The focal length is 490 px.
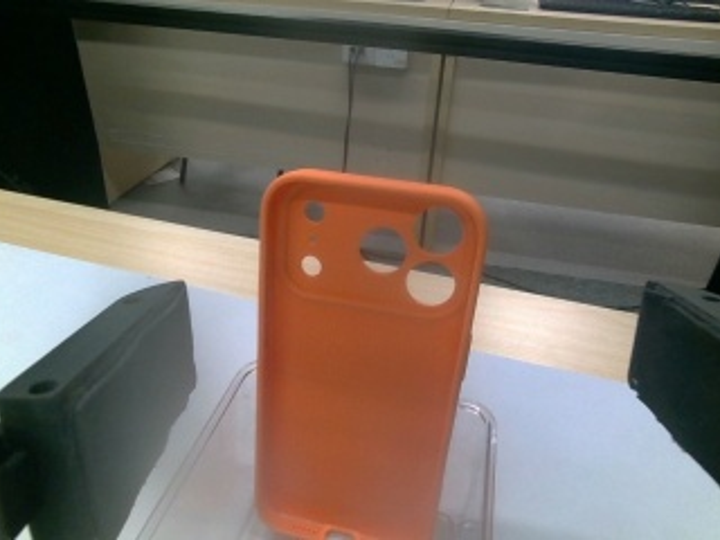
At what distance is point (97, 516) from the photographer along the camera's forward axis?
6.5 cm

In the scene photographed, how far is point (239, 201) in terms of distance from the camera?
193.1 cm

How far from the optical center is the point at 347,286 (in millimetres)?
174

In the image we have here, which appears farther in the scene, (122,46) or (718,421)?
(122,46)

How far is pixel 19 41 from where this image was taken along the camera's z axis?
1.117m

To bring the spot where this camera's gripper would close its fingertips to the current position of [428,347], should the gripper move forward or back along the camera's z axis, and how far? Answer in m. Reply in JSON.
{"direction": "forward", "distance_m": 0.061}

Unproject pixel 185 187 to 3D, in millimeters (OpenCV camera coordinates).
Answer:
(-713, -337, 2012)

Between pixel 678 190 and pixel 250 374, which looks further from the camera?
pixel 678 190

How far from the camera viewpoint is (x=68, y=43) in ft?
3.623

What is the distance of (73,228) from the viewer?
1.491ft

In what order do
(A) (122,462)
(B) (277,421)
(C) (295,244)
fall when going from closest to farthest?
(A) (122,462) → (C) (295,244) → (B) (277,421)

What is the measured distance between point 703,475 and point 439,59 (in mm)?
1202

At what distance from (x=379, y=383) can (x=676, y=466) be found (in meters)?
0.174

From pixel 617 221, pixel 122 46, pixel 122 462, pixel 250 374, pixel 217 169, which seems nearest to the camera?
pixel 122 462

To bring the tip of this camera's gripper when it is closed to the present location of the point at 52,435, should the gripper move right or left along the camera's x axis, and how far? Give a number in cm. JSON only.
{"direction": "left", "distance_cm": 4.8}

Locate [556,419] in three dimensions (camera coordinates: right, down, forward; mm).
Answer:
(108, 82, 264)

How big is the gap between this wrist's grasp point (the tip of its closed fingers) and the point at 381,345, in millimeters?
69

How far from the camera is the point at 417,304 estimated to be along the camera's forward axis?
0.559 ft

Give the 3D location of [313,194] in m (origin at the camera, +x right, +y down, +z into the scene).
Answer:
(-0.015, -0.025, 0.164)

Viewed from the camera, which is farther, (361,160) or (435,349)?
(361,160)

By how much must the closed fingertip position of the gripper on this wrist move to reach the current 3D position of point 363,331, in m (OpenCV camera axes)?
(-0.009, 0.016, 0.065)

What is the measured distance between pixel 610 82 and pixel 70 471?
1.380 metres

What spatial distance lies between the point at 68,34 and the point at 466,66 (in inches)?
36.94

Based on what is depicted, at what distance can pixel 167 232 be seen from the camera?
454 millimetres

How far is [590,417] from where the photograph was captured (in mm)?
266

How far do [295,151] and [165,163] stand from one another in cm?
90.7

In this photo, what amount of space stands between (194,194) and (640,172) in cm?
156.6
